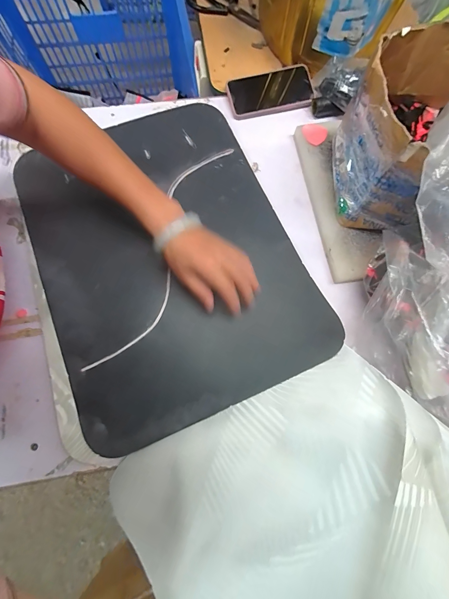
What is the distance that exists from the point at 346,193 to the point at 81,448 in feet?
1.70

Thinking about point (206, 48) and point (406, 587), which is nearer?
point (406, 587)

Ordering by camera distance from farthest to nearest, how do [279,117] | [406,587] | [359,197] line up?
[279,117] > [359,197] > [406,587]

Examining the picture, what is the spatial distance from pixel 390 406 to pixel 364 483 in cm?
9.3

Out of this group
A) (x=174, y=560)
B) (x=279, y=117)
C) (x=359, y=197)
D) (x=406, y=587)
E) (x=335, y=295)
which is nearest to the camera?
(x=406, y=587)

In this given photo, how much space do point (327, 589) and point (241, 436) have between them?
0.17 meters

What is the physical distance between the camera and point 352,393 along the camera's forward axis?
0.33 meters

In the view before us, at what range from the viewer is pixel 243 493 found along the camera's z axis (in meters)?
0.31

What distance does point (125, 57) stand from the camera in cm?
108.5

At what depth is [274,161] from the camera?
18.98 inches

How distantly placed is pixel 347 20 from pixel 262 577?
2.557ft

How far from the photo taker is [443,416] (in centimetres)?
31.9

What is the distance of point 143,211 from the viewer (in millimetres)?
337

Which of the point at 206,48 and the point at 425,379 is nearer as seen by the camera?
the point at 425,379

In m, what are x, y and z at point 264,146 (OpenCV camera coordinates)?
(0.073, -0.281, 0.488)

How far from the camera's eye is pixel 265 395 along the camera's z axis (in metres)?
0.35

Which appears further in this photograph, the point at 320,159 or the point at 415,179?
the point at 320,159

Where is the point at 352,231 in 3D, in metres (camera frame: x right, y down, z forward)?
(0.207, -0.110, 0.430)

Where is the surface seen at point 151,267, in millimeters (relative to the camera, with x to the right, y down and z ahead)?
(-115, -50, 417)

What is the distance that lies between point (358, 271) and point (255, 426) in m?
0.27

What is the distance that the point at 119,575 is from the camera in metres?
0.72

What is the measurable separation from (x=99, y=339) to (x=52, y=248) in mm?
162

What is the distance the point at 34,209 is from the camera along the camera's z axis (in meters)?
0.43
